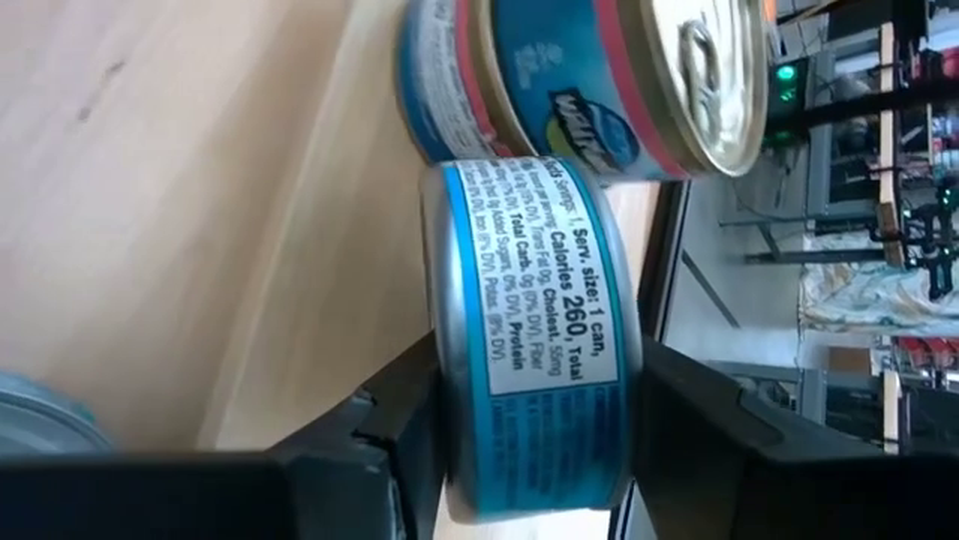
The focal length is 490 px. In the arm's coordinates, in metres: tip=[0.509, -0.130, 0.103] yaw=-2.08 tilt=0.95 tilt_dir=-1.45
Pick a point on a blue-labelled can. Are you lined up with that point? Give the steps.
Blue-labelled can: pixel (534, 345)
Spot straight below the gripper: (374, 349)
Gap right in the image ≈ -0.020 m, ignoring height (the point only appears right of the landing spot because of the viewpoint)
Gap up in the image ≈ 0.003 m
Image right, in the arm's axes = (cos(yaw), sin(yaw)) = (cos(-2.08), sin(-2.08)) = (-0.487, -0.873)
Image up, in the arm's axes = (-sin(yaw), cos(yaw)) = (0.873, -0.487)
Move = gap right · image right + gap up · image up = -0.020 · (-0.487, -0.873) + 0.003 · (0.873, -0.487) = (0.012, 0.016) m
Goal = tip + move = (0.509, -0.130) + (0.012, 0.016) = (0.521, -0.114) m
Distance to move = √(0.012² + 0.016²) = 0.02000 m
Lined up (within 0.02 m)? 0.02000 ≥ 0.02, so no
